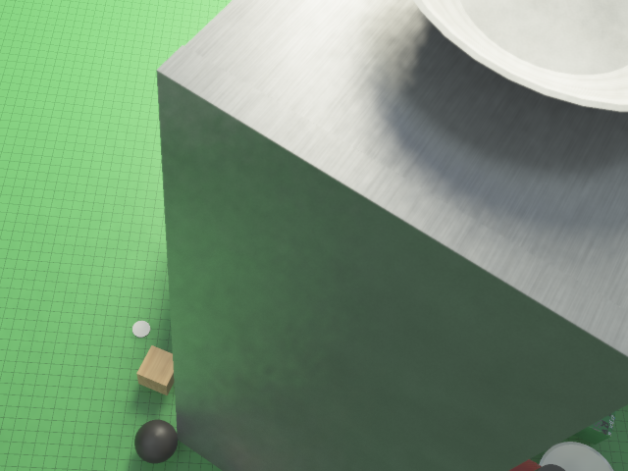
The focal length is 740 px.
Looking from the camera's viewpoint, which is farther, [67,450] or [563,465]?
[563,465]

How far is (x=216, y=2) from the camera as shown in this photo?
100.0cm

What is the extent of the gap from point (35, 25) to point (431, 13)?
0.81 meters

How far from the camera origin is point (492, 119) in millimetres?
270

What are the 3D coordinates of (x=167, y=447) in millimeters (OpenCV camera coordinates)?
(-134, 194, 678)

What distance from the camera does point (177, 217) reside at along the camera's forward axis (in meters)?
0.34

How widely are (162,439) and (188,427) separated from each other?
0.04 metres

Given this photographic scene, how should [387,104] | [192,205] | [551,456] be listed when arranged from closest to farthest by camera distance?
1. [387,104]
2. [192,205]
3. [551,456]

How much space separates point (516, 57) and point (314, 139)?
0.09 metres

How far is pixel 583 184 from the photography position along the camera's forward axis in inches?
10.30

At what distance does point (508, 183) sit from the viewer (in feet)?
0.84

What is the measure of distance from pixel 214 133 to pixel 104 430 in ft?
1.71

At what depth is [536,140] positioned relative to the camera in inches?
10.56

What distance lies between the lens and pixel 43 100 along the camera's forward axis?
883mm

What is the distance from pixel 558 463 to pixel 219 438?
1.188 ft

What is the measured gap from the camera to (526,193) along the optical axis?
0.26 m

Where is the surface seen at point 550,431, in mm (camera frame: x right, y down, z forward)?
(94, 77, 293)

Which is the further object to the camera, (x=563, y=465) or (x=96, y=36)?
(x=96, y=36)

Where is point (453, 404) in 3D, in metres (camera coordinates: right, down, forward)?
(0.061, 0.074, 0.324)

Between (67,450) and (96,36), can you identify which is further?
(96,36)

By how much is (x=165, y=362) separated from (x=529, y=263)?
0.54 m

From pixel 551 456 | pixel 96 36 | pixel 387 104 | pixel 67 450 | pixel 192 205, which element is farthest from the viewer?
pixel 96 36

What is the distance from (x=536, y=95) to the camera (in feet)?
0.92
